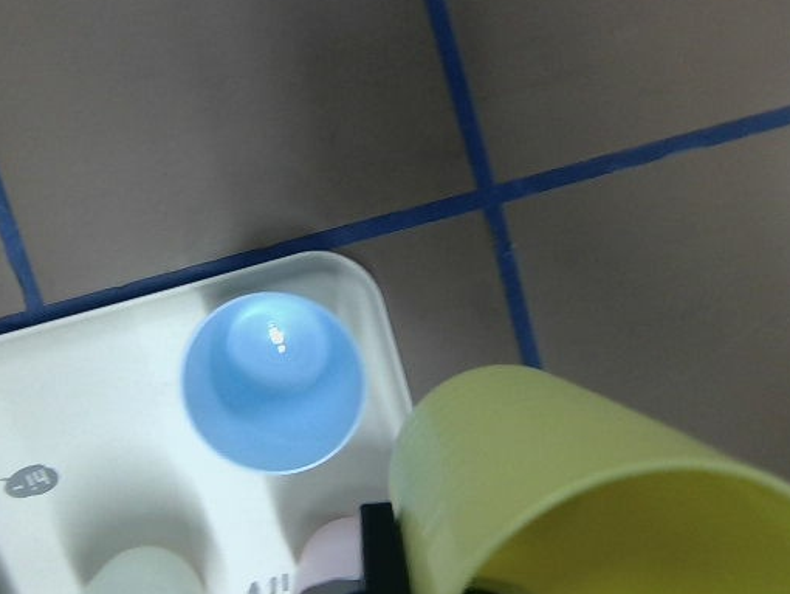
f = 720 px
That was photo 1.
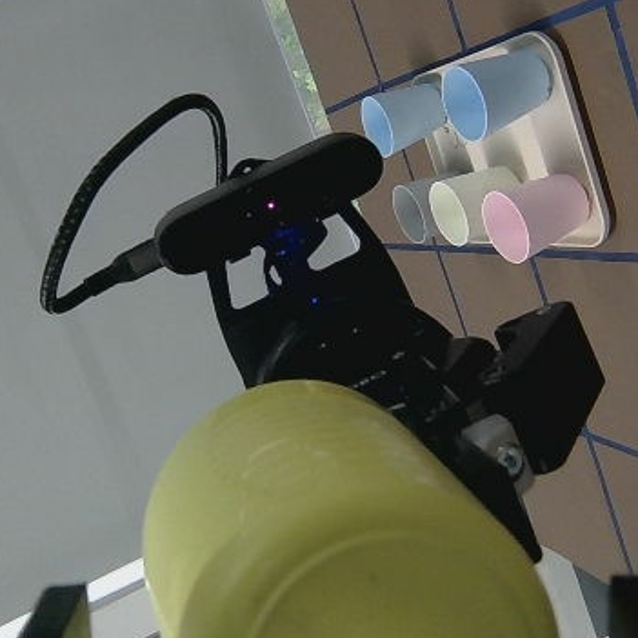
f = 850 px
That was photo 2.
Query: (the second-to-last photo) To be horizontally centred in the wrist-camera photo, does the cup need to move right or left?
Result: right
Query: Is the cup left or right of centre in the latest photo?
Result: right
